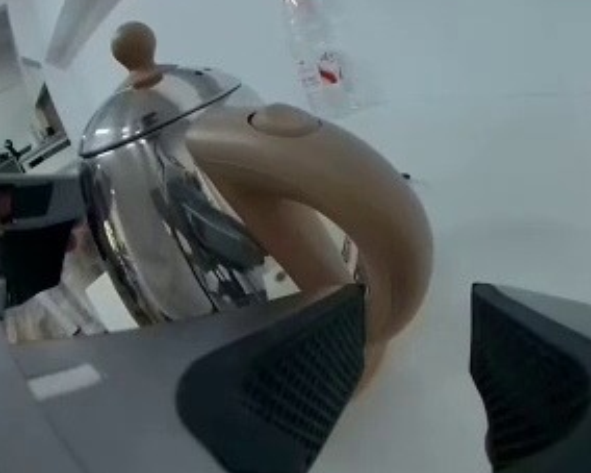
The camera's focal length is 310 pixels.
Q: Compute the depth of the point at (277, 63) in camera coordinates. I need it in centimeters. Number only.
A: 69.1
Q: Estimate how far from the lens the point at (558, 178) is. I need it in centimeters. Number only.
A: 22.6
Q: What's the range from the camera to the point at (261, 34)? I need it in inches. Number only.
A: 26.1
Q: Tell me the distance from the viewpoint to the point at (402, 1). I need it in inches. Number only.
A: 15.5
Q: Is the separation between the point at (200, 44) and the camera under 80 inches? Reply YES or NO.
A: YES
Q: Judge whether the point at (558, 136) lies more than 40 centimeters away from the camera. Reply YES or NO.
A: NO
